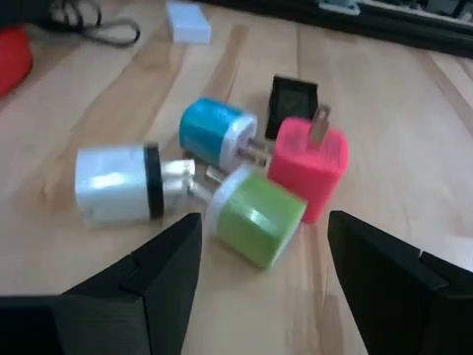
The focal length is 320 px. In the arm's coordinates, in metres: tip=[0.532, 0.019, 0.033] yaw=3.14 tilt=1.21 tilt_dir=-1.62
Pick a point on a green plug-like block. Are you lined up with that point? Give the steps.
Green plug-like block: pixel (254, 210)
Going straight down, the gripper lands at: (257, 290)
Error right in the image ≈ -0.005 m
Error up in the image ≈ 0.019 m
Image right, in the arm's axes = (cos(yaw), sin(yaw)) = (cos(3.14), sin(3.14)) = (-1.000, 0.002)
Image up, in the arm's axes = (-sin(yaw), cos(yaw)) = (-0.002, -1.000)
Move = error right * image right + error up * image up = -0.005 * (-1.000, 0.002) + 0.019 * (-0.002, -1.000) = (0.005, -0.019) m
Goal = tip + move = (0.532, 0.019) + (0.005, -0.019) = (0.537, 0.000) m
Length of the move = sqrt(0.005^2 + (-0.019)^2) = 0.01965 m
Lined up (within 0.02 m)? 0.01965 < 0.02, so yes
